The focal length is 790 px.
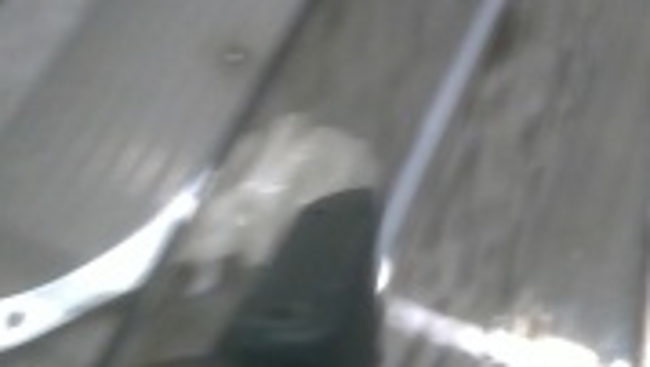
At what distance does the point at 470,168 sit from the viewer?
16.2 centimetres

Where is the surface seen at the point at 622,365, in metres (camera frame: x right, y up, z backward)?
(0.074, -0.045, -0.186)

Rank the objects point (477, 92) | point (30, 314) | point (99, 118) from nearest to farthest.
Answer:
point (477, 92) < point (30, 314) < point (99, 118)

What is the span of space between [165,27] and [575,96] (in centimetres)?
15.4

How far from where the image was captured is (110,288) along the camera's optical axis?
24.5 cm

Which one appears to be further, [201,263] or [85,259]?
[85,259]

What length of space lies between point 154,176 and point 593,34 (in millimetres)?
145

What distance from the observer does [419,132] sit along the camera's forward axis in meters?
0.236

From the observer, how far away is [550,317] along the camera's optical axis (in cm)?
19.8

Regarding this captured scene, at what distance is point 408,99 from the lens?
0.224m

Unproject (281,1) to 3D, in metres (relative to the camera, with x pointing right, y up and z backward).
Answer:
(-0.014, 0.064, -0.285)

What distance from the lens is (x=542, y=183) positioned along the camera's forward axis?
0.685 feet

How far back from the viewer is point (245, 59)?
0.910 feet

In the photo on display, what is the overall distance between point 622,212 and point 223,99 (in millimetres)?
136

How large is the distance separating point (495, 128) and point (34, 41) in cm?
19.5

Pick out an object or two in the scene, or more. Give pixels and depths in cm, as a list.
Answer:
- white spoon (81, 288): 24.8 cm

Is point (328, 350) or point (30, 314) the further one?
point (30, 314)

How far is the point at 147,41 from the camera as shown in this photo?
0.297 meters
